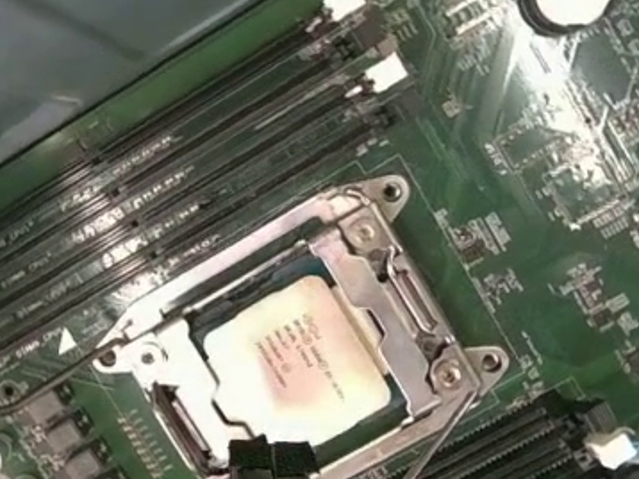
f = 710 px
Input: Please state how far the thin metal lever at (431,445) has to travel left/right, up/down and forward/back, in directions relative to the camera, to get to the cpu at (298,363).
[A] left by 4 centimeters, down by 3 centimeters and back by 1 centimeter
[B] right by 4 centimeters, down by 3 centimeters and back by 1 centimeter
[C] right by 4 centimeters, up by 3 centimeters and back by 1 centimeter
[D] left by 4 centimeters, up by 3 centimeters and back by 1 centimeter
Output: D
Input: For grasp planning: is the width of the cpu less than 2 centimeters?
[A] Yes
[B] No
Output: B
